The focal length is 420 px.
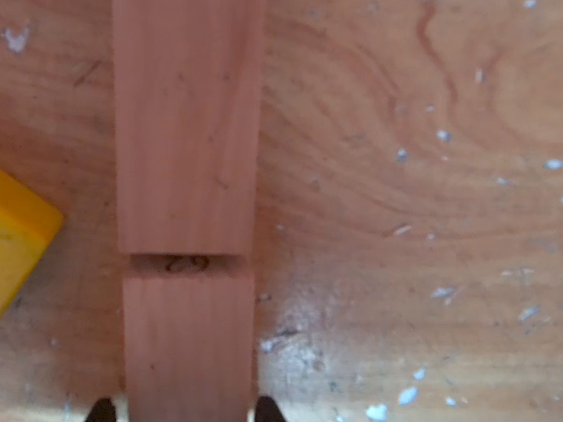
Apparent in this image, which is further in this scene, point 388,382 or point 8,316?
point 388,382

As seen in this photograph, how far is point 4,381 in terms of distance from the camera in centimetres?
8.7

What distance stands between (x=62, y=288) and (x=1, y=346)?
0.78 inches

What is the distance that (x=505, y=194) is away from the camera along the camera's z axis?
10.2 centimetres

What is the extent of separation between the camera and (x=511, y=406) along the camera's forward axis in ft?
0.396

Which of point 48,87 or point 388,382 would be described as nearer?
point 48,87

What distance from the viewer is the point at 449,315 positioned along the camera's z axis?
108 millimetres

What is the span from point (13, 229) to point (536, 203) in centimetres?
10.6

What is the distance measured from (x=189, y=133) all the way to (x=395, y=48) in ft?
0.144

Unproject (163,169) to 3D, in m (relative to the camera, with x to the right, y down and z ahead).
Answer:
(-0.021, -0.007, 0.070)

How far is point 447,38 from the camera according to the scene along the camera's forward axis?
3.47 inches

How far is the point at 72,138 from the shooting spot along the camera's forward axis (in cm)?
7.6

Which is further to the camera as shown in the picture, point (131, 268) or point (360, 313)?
point (360, 313)

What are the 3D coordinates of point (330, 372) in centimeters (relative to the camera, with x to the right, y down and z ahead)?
(1.0, 3.5, 10.6)

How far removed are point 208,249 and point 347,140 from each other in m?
0.036

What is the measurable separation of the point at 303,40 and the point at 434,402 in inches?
3.42

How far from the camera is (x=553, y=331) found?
0.116 meters

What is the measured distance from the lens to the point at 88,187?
80mm

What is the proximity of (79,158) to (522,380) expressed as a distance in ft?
0.375

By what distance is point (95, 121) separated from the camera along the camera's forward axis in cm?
7.6

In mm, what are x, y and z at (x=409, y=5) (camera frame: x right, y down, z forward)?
(23, -37, 84)
